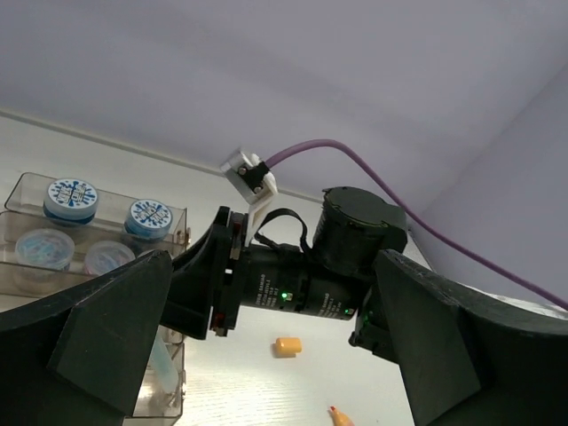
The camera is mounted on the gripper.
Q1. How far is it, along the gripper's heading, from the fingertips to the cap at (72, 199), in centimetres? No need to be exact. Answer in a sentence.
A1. Moving straight along its axis, the tool tip reaches the level of the cap at (72, 199) after 23 cm.

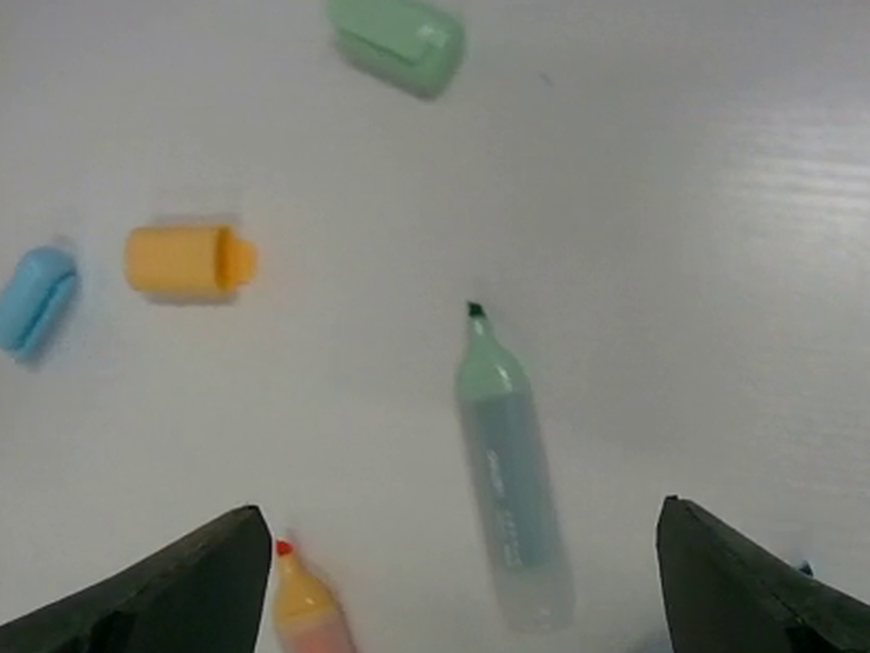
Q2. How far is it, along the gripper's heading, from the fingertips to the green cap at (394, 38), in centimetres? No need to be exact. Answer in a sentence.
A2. Moving straight along its axis, the tool tip reaches the level of the green cap at (394, 38) after 18 cm.

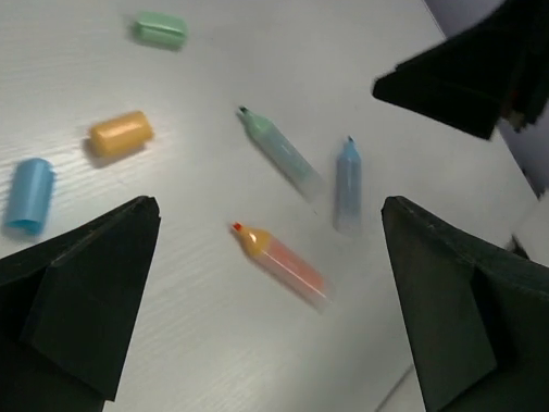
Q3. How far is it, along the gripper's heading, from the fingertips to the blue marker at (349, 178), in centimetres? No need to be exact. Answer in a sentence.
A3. Moving straight along its axis, the tool tip reaches the level of the blue marker at (349, 178) after 16 cm.

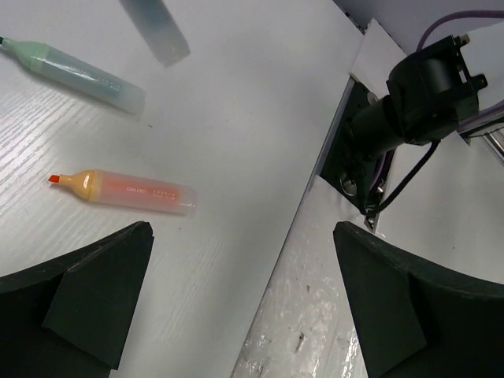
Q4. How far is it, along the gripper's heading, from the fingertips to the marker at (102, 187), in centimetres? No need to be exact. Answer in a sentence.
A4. Moving straight along its axis, the tool tip reaches the level of the marker at (102, 187) after 6 cm.

